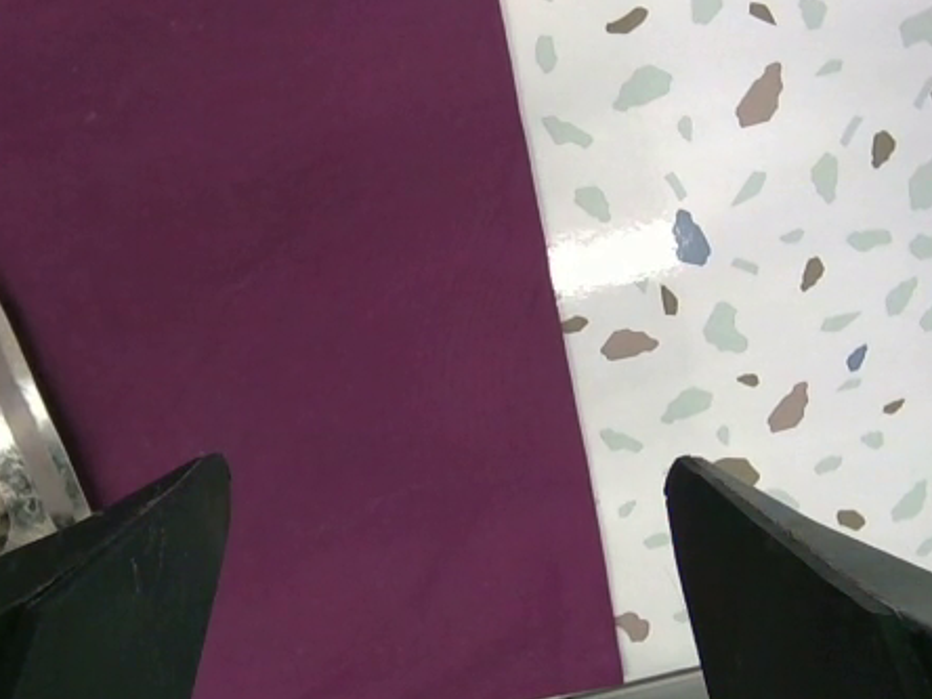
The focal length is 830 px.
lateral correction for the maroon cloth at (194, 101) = left
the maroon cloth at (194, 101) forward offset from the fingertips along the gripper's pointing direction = 15.7 centimeters
